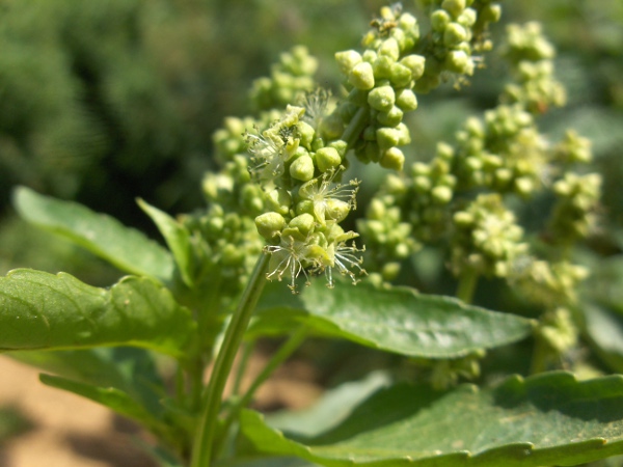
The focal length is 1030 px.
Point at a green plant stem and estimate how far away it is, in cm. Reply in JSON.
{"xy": [263, 378], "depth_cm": 7.4}
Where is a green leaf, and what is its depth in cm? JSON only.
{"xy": [389, 319], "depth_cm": 6.8}
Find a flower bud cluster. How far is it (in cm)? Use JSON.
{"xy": [302, 199], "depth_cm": 5.7}
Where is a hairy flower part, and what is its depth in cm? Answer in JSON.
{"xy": [274, 146], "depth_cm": 6.0}
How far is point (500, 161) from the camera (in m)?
0.076
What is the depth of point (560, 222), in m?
0.084
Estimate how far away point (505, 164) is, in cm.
7.7
